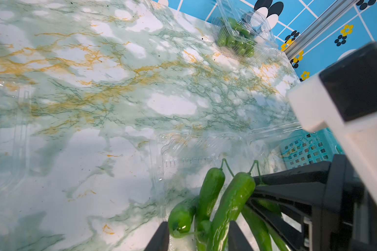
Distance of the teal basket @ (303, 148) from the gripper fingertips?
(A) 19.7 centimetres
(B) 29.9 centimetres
(B)
